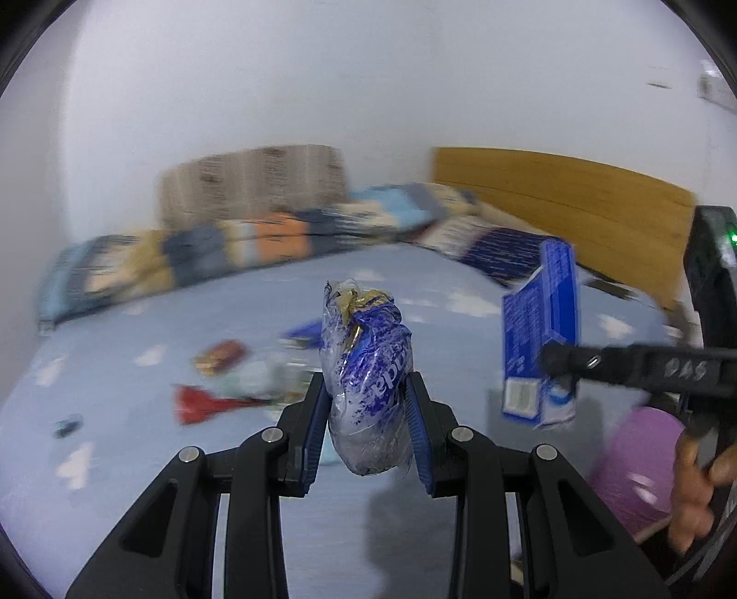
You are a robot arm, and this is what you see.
distance from the bed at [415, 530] to the red wrapper at [203, 403] (meters): 0.328
the crumpled blue plastic bag width (meters): 0.032
the crumpled blue plastic bag camera range (meters): 0.104
closer one (the bed, the red wrapper): bed
